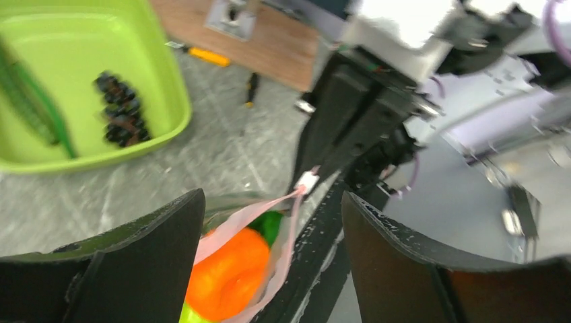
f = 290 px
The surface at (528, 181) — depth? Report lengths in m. 0.812 m
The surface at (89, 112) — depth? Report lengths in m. 0.487 m
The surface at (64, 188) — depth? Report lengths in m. 0.433 m
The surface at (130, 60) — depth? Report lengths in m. 0.556 m
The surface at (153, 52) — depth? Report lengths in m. 0.545 m
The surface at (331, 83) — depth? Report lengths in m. 0.182 m
